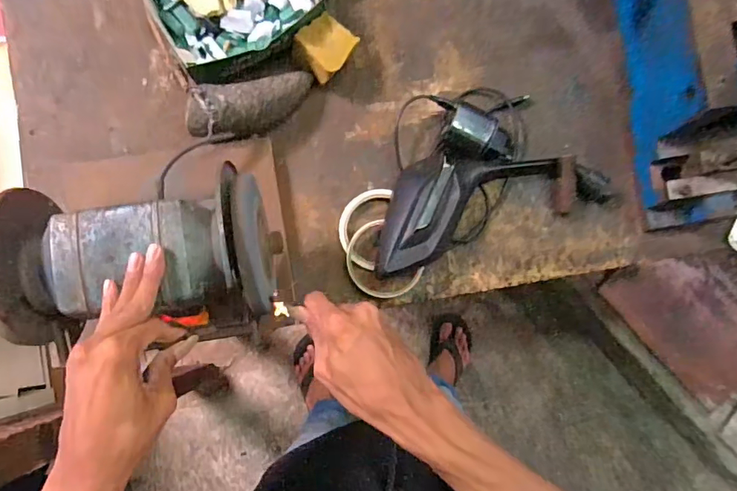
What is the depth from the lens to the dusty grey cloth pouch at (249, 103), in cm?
51.7
